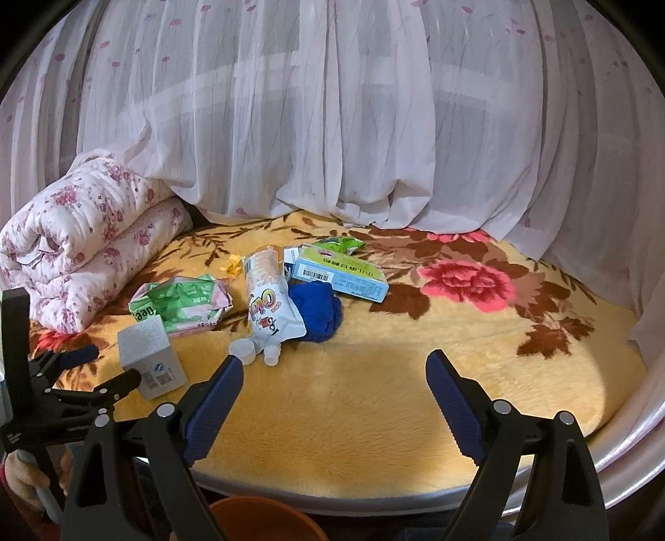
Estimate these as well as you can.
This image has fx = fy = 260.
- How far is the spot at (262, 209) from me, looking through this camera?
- 0.689 m.
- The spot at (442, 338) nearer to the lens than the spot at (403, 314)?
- Yes.
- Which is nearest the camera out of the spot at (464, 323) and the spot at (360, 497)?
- The spot at (360, 497).
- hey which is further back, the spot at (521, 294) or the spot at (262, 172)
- The spot at (262, 172).
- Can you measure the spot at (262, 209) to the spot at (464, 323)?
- 0.597 m.
